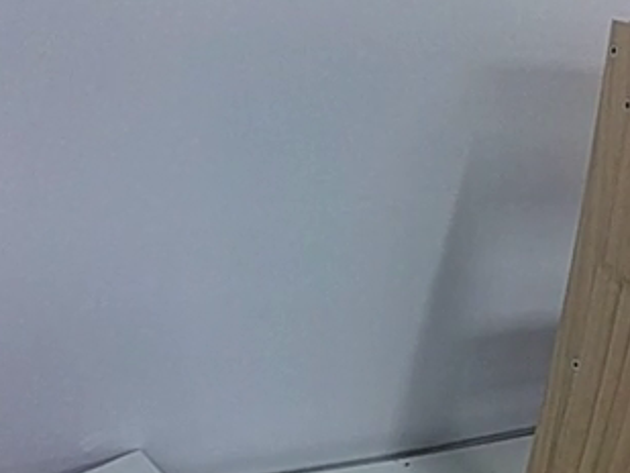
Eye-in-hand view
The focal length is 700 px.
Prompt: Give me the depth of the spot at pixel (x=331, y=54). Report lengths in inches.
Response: Looks like 22.7 in.

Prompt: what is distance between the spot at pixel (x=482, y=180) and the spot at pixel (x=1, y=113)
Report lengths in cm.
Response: I'd say 44.3 cm.

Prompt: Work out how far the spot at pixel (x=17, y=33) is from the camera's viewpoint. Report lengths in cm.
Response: The spot at pixel (x=17, y=33) sits about 50.3 cm away.

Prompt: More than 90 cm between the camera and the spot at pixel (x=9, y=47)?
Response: No

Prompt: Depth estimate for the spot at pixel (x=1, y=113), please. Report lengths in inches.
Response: I'd estimate 20.6 in.

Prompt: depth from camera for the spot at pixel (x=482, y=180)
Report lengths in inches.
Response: I'd estimate 26.0 in.

